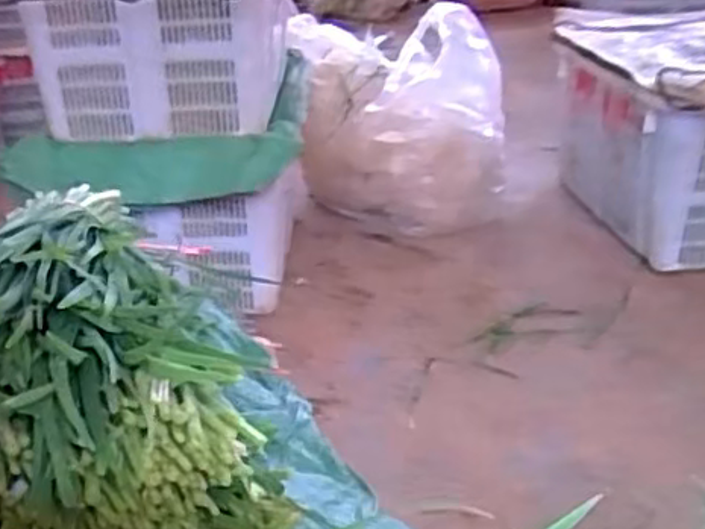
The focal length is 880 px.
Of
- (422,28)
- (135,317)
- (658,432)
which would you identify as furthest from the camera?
(422,28)

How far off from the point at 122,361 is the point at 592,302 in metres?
1.23

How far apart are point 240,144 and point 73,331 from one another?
966mm

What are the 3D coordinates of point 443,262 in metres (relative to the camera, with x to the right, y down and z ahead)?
(0.174, -0.001, 1.753)

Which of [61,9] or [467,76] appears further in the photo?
[467,76]

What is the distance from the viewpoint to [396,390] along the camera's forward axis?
4.594ft

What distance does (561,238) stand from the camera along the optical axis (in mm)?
1824

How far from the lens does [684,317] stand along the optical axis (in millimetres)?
1536

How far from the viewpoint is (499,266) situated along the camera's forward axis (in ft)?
5.66

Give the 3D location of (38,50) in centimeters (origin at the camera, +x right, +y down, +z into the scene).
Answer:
(-49.7, -33.9, 137.8)

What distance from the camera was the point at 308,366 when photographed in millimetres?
1464

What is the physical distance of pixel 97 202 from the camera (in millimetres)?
802

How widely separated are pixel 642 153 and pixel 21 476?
1.42 m

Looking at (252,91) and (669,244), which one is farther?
(669,244)

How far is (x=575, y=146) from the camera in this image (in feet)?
6.30

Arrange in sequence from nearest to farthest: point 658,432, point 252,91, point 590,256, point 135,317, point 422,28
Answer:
1. point 135,317
2. point 658,432
3. point 252,91
4. point 590,256
5. point 422,28

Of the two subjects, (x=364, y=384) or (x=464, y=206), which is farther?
(x=464, y=206)

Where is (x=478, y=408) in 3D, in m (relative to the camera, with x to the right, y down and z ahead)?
(0.189, 0.219, 1.357)

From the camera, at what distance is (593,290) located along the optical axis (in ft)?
5.29

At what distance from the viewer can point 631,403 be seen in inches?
53.05

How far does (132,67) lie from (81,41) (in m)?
0.09

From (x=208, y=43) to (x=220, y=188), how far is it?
0.22 metres

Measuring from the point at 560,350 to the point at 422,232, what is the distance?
474 mm
